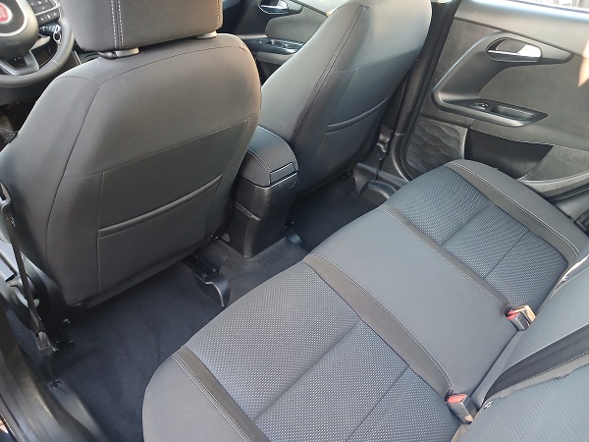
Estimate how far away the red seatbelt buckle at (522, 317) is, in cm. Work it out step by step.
Endpoints: (509, 309), (527, 328)
Real size ≈ 6.4 cm
Size in the image = √((527 - 509)² + (328 - 309)²) = 26 px
Focal length ≈ 460 px
Distance = focal length · real size / size in the image = 460 · 6.4 / 26 = 113.2 cm
